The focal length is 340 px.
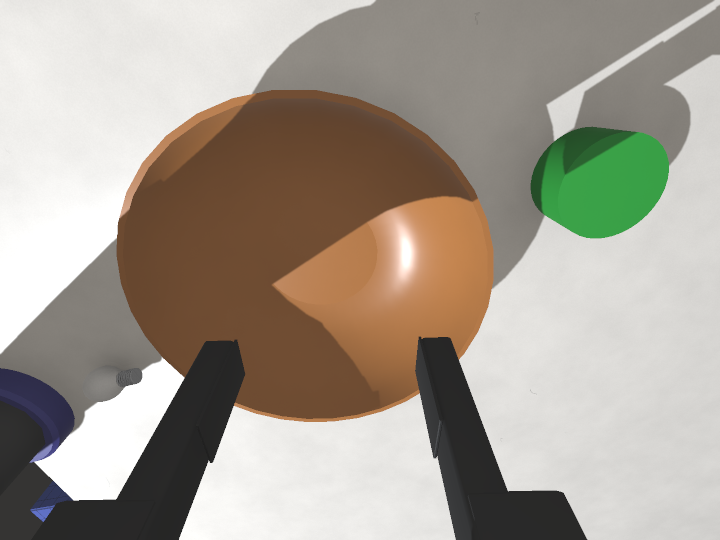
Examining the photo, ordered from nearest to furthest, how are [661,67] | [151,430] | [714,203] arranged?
1. [661,67]
2. [714,203]
3. [151,430]

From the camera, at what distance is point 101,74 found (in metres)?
0.179

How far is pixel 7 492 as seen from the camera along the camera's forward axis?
1.132m

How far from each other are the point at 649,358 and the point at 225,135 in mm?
344

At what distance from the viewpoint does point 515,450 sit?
0.322 metres

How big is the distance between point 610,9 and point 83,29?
0.263m

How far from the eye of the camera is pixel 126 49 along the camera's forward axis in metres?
0.174

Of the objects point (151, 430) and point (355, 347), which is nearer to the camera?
point (355, 347)

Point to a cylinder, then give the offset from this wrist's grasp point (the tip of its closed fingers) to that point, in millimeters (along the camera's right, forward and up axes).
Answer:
(600,180), offset (136, 55, 77)

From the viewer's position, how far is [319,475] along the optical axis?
1.093 ft

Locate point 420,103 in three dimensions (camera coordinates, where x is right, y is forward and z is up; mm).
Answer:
(33, 188, 92)

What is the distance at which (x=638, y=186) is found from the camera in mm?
180

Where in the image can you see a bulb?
(109, 382)

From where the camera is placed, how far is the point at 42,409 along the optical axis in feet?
0.864

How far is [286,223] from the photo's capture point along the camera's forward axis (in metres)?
0.213

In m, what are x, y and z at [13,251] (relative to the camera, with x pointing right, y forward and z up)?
(-0.225, 0.222, 0.012)

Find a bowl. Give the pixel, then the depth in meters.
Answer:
(305,250), 0.222 meters

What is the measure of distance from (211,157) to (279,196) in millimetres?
44

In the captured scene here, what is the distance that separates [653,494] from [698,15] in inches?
16.98

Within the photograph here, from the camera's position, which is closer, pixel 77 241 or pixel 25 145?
pixel 25 145
